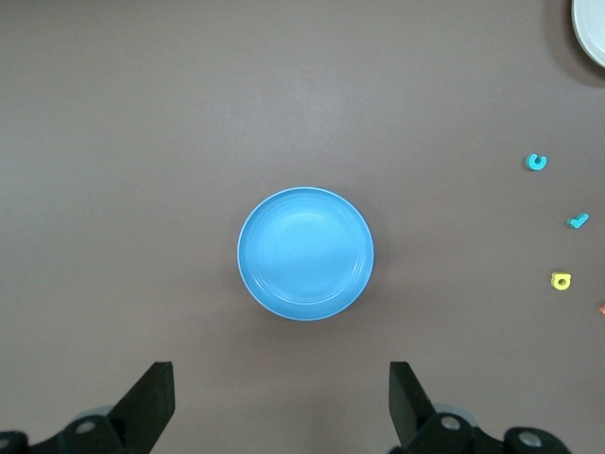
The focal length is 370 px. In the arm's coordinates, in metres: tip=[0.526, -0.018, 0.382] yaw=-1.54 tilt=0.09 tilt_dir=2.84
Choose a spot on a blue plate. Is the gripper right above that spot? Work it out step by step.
Blue plate: pixel (305, 246)
Spot straight below the gripper: (306, 226)
Gap right in the image ≈ -0.002 m
Gap up in the image ≈ -0.029 m
Image right, in the arm's axes = (cos(yaw), sin(yaw)) = (cos(-1.54), sin(-1.54)) = (0.031, -1.000)
Image up, in the arm's axes = (-sin(yaw), cos(yaw)) = (1.000, 0.031)
Move = gap right * image right + gap up * image up = -0.002 * (0.031, -1.000) + (-0.029) * (1.000, 0.031) = (-0.029, 0.001) m
Target = tip + move = (0.526, -0.018) + (-0.029, 0.001) = (0.497, -0.017) m
Distance to move = sqrt((-0.029)^2 + 0.001^2) = 0.029 m
Lined up (within 0.02 m)? 0.029 >= 0.02, so no
